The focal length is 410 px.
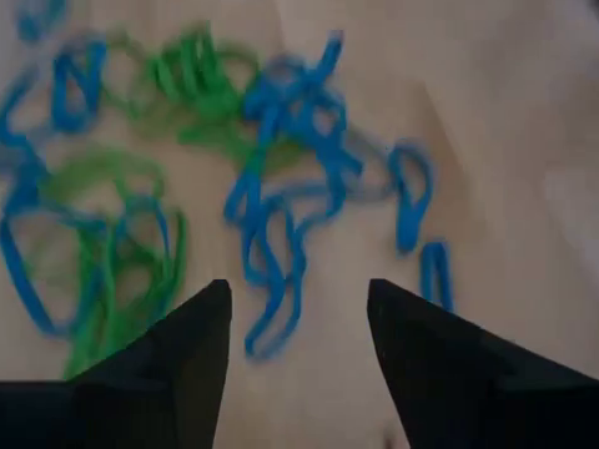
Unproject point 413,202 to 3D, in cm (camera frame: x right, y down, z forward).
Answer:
(6.0, -1.2, 22.1)

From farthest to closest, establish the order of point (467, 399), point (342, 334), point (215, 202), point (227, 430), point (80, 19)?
point (80, 19) → point (215, 202) → point (342, 334) → point (227, 430) → point (467, 399)

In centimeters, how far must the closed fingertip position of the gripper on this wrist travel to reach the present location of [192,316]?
3.8

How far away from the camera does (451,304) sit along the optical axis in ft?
0.635

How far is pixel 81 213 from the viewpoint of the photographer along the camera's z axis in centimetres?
19.5

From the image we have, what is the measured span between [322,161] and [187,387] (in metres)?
0.175

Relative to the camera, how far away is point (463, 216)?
22.1cm

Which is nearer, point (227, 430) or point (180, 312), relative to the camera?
point (180, 312)

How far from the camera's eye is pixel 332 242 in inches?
8.05

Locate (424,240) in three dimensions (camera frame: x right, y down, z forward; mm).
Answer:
(63, 8, 211)

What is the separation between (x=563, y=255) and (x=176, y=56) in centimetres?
24.7

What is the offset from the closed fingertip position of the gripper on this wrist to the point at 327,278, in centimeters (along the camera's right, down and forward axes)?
(1.1, 0.6, 8.5)

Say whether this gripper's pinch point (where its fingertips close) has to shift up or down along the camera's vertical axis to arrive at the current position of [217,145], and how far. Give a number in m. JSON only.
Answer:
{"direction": "up", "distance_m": 0.065}

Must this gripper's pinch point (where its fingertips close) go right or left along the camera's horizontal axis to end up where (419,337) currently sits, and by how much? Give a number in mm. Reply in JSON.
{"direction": "right", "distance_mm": 22}

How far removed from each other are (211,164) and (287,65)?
0.091m

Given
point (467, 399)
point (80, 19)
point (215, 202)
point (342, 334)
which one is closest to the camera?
point (467, 399)

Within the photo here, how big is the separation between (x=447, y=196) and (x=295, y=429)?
0.143 metres

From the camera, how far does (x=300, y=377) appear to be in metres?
0.172

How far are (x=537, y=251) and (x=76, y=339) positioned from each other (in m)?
0.223

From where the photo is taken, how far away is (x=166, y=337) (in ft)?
0.230

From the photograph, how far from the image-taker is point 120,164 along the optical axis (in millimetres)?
211

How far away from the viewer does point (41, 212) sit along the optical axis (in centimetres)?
19.2

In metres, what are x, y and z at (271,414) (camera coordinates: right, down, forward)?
(-0.012, 0.078, 0.163)

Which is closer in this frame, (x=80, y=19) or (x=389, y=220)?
(x=389, y=220)

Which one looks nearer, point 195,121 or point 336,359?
point 336,359

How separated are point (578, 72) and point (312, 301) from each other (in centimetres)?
25.1

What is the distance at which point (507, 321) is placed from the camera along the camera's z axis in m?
0.196
